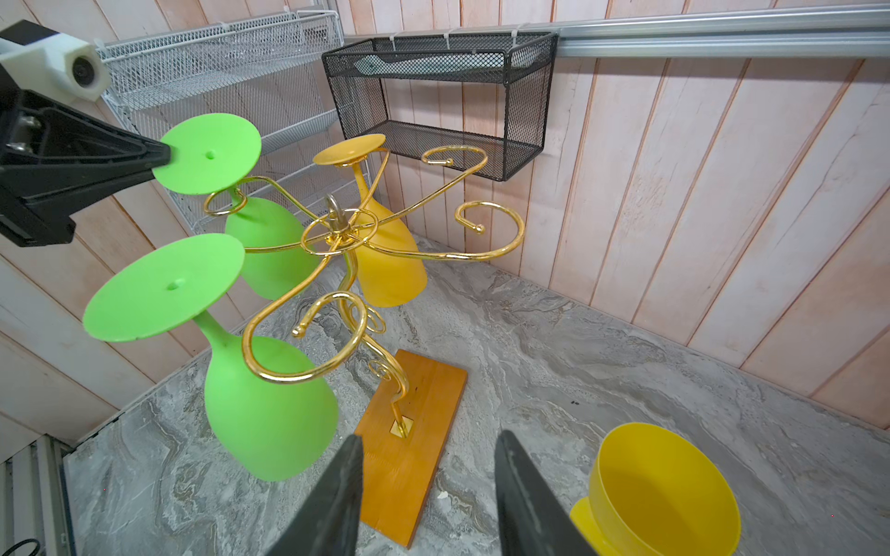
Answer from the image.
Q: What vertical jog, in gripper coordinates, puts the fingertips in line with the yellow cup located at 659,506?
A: down: 20 centimetres
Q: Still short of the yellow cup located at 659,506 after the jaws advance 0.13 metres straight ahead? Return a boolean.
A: false
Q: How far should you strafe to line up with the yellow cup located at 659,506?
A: right: 20 centimetres
